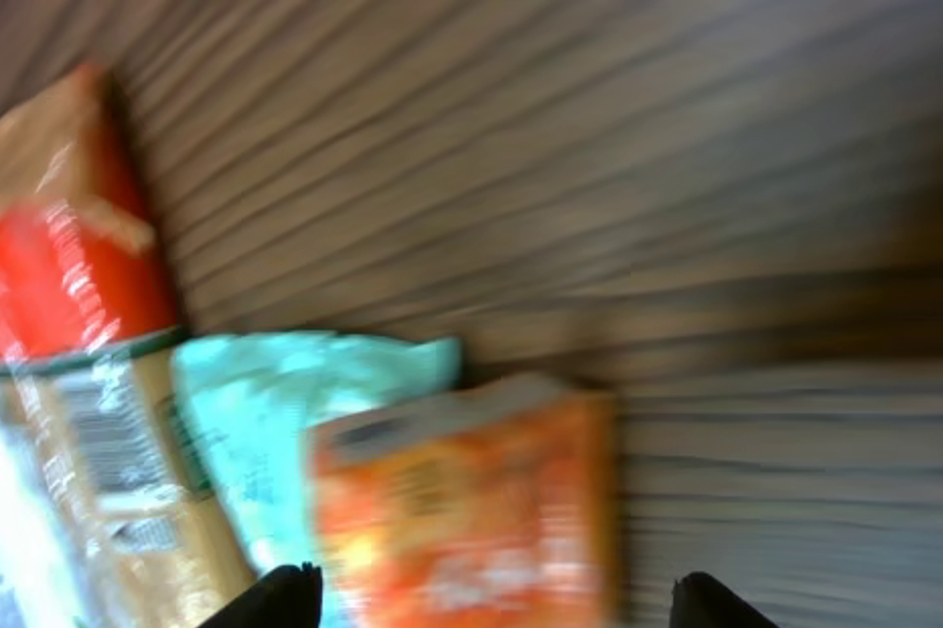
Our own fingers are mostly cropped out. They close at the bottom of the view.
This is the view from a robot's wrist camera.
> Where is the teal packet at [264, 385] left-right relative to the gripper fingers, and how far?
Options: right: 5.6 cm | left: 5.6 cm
left: 5.6 cm
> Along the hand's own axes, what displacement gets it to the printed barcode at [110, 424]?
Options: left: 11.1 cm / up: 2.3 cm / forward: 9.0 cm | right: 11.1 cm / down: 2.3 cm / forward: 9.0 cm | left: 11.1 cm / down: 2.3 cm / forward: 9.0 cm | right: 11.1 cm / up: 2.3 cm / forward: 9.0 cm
left: 11.1 cm / down: 2.3 cm / forward: 9.0 cm
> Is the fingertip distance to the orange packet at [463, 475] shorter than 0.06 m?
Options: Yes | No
Yes
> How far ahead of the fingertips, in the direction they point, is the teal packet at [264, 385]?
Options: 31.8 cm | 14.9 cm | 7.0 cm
7.0 cm
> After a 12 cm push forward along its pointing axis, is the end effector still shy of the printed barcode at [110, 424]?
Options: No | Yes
No
